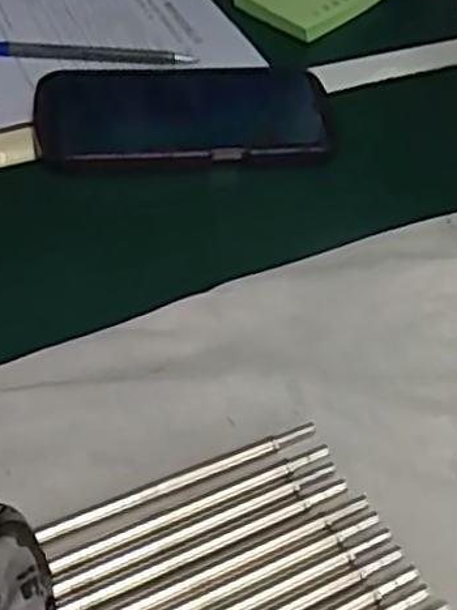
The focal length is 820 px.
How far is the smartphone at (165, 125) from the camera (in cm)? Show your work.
Opposite edges: (31, 121), (329, 114)
Physical size across the view ~ 17.1 cm
Apparent size = sqrt((329 - 31)**2 + (121 - 114)**2) = 298 px
Depth = focal length * physical size / apparent size = 820 * 17.1 / 298 = 47.1 cm
